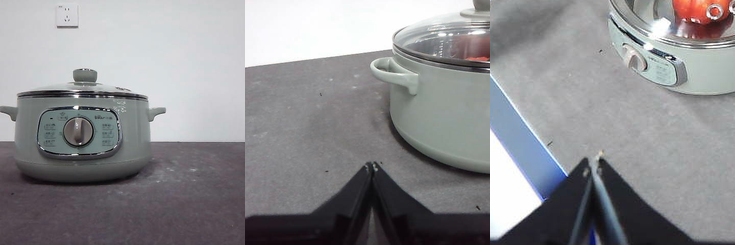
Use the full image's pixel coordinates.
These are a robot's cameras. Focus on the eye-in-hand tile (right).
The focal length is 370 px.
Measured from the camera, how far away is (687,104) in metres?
0.505

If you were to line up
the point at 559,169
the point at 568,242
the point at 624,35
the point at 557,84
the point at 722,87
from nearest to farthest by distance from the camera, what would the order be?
1. the point at 568,242
2. the point at 624,35
3. the point at 722,87
4. the point at 559,169
5. the point at 557,84

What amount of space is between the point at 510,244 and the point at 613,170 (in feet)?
0.204

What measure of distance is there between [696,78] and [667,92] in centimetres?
8.4

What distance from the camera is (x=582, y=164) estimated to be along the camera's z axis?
0.402 ft

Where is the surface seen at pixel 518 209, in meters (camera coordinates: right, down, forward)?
(-0.122, 0.113, 0.495)

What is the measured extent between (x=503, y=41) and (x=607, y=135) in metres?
0.244

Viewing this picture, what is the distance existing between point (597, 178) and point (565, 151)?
0.406 metres

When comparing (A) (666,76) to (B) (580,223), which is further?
(A) (666,76)

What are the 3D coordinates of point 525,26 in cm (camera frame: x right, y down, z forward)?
(-14.3, -15.8, 60.1)

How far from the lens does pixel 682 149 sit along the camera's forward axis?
1.595 feet

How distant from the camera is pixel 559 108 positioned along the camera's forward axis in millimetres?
537

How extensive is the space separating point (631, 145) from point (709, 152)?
98 millimetres

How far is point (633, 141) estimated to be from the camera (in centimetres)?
50.1

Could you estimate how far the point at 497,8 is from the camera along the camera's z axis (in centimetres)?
62.6

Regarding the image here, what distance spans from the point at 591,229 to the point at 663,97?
408mm

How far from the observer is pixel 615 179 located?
0.367ft

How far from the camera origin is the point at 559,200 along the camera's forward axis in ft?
0.317

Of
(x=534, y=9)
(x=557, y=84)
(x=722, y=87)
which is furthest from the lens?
(x=534, y=9)

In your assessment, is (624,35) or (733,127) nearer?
(624,35)

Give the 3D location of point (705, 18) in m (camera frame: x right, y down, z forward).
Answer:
(0.111, -0.126, 0.450)

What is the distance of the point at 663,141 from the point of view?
0.494 meters

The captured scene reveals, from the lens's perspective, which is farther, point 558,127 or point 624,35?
point 558,127
